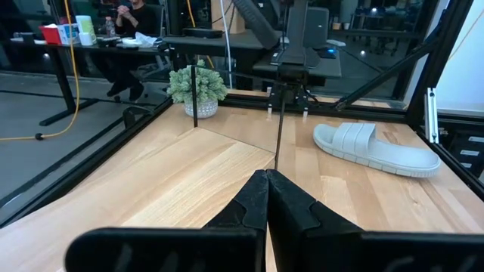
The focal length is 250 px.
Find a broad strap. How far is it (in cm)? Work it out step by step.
Pixel: (353, 134)
Edge pixels: (335, 133), (368, 140)
Apparent size = √((368 - 335)² + (140 - 133)²) = 34 px
Physical size ≈ 6.7 cm
Distance from the camera = focal length · physical size / apparent size = 250 · 6.7 / 34 = 49.3 cm
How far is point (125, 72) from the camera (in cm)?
236.6
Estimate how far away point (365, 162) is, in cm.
50.6
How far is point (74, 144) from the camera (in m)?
2.079
